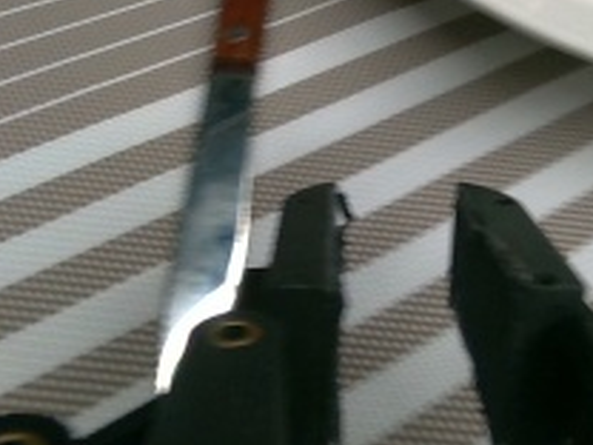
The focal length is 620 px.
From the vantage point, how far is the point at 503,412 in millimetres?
79

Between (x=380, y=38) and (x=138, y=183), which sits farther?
(x=380, y=38)

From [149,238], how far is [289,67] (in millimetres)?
63

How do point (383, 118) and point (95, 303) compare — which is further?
point (383, 118)

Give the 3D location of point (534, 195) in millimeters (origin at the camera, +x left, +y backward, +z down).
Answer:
(-61, -155, -7)

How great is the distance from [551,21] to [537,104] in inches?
1.38

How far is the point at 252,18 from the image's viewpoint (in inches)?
6.76

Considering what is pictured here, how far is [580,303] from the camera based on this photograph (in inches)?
2.88

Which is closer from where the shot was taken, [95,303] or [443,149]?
[95,303]

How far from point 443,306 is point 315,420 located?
2.66 inches

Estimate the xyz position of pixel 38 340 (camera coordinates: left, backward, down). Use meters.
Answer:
(0.054, -0.136, 0.025)

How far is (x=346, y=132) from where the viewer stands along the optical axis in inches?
6.44

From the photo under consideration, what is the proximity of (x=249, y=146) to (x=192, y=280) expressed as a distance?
0.038m

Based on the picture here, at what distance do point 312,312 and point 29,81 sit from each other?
0.129 metres

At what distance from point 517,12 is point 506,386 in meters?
0.094

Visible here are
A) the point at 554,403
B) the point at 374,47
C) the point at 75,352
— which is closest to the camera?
the point at 554,403

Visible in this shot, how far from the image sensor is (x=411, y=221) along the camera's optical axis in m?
0.151

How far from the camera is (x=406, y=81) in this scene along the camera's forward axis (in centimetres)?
17.3

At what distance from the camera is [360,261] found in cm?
14.5

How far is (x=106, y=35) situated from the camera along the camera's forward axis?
179 mm

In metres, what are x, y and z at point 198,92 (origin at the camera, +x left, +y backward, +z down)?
(0.026, -0.169, -0.035)

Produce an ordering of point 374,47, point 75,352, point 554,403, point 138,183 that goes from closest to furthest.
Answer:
point 554,403
point 75,352
point 138,183
point 374,47

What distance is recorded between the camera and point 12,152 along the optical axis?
15.9 cm
